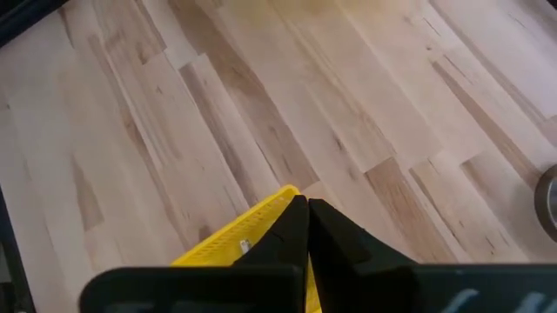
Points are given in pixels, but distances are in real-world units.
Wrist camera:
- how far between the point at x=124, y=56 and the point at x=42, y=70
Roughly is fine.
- A straight line from the point at x=124, y=56 to the point at x=42, y=70 would be 6 in long.
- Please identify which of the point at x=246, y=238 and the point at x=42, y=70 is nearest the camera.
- The nearer to the camera, of the point at x=246, y=238 and the point at x=42, y=70, is the point at x=246, y=238.
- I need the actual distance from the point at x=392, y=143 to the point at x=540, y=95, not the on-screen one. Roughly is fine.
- From the point at x=392, y=143 to the point at x=540, y=95 it is 6 in.
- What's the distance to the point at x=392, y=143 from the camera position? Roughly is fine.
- The estimated depth of the point at x=392, y=143 from the camera is 13 in.
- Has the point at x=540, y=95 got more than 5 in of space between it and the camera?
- Yes
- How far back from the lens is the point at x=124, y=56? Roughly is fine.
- The distance from the camera to the point at x=124, y=56 is 17 in.
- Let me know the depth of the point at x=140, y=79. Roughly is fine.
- The z-distance from the camera to the point at x=140, y=79 is 16 in.
